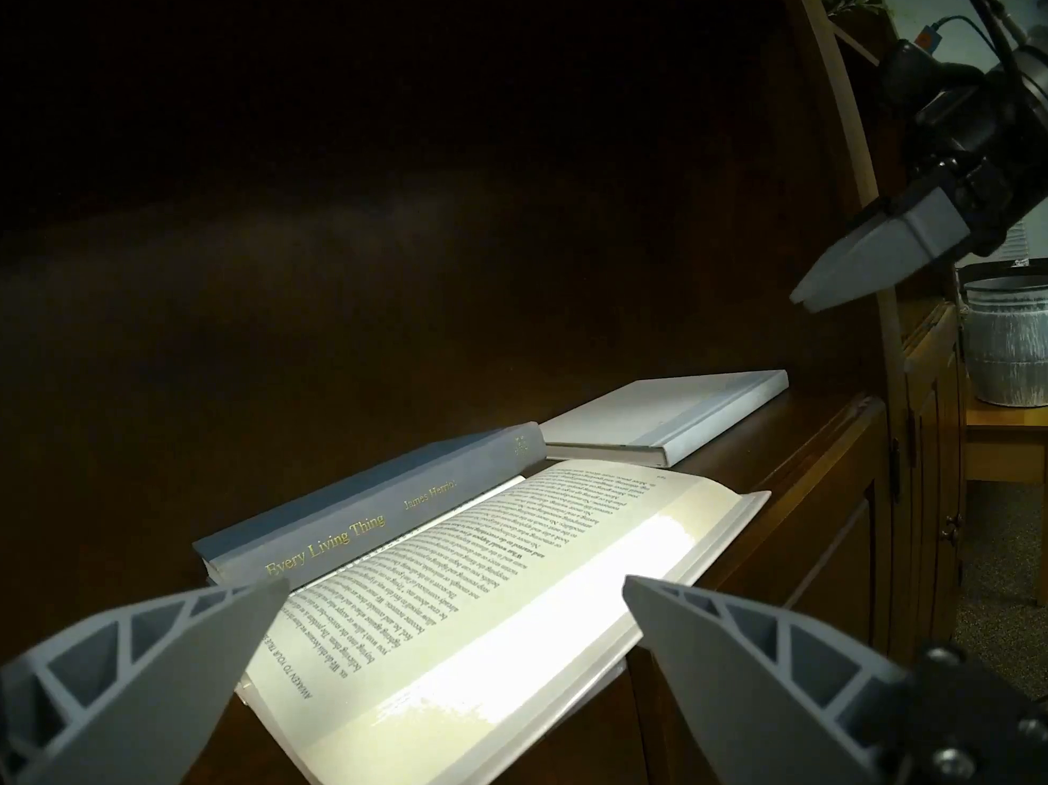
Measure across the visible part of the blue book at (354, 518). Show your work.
True size ≈ 24.3 cm
Edge pixels: (212, 578), (543, 439)
Size in the image = √((543 − 212)² + (578 − 439)²) = 359 px
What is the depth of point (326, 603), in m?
0.219
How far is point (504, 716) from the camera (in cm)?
16.2
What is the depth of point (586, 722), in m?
0.216
